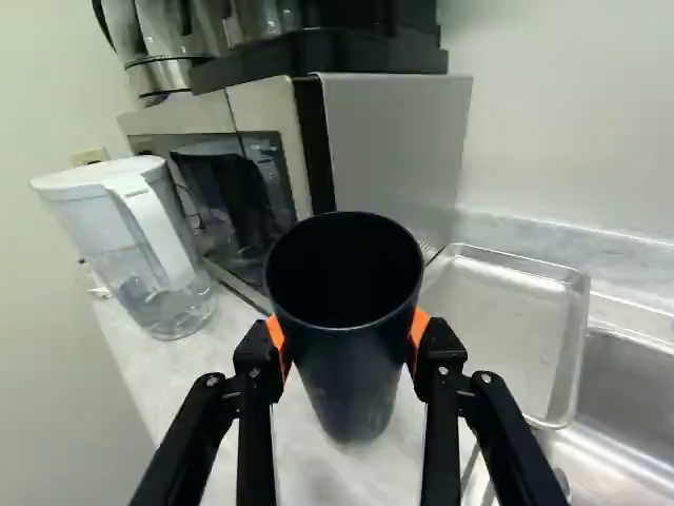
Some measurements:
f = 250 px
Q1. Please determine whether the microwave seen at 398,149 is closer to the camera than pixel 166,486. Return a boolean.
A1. False

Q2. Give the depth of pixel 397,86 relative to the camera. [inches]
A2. Around 10 inches.

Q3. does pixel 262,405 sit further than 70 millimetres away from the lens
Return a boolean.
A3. True

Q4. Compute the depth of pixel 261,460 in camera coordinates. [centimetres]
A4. Approximately 9 centimetres.

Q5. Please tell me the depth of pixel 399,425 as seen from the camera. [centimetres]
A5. 26 centimetres or so.

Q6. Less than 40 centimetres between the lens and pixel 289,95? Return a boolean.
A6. True

